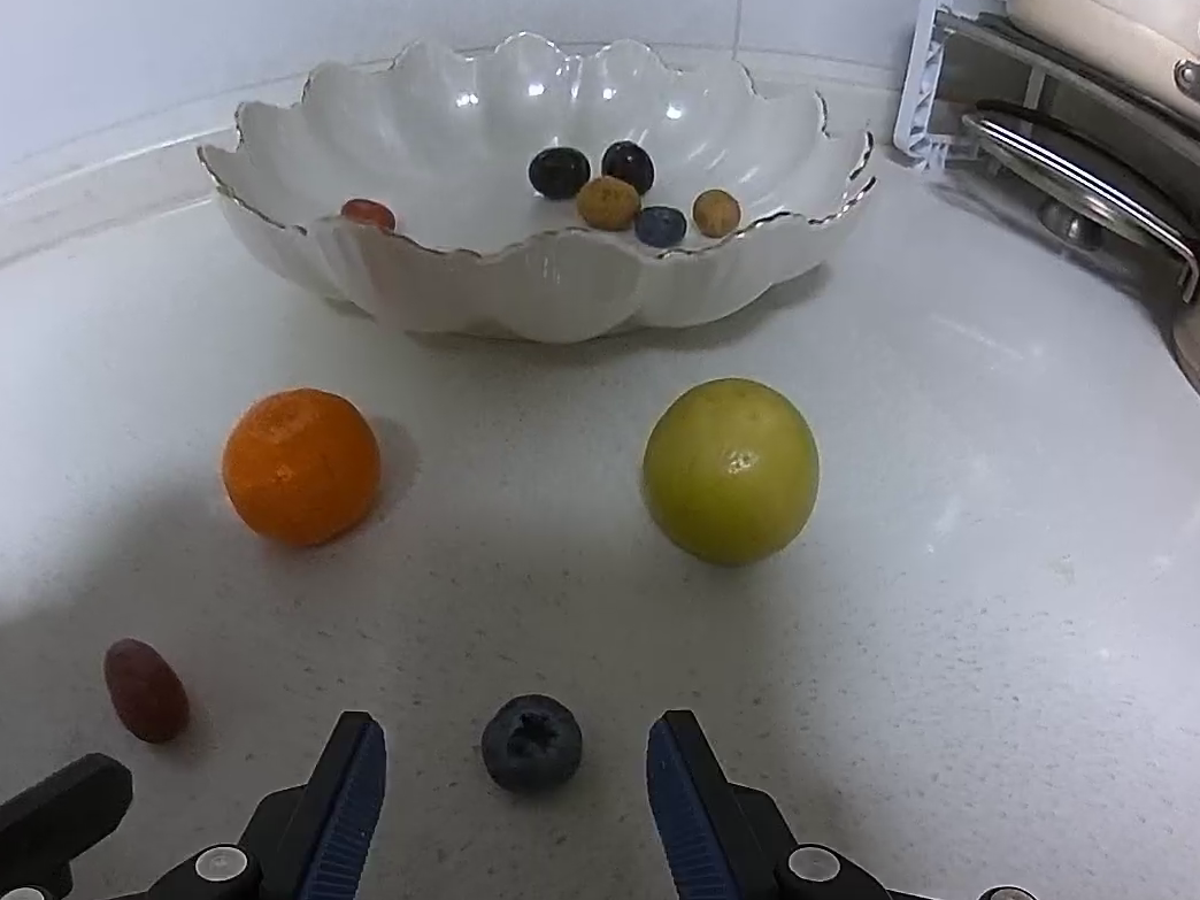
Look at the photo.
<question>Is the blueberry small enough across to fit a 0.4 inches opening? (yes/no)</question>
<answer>No</answer>
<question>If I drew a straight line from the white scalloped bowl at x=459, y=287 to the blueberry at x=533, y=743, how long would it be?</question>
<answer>About 5.1 inches</answer>
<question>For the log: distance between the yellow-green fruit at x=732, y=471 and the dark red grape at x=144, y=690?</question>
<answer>About 6.1 inches</answer>
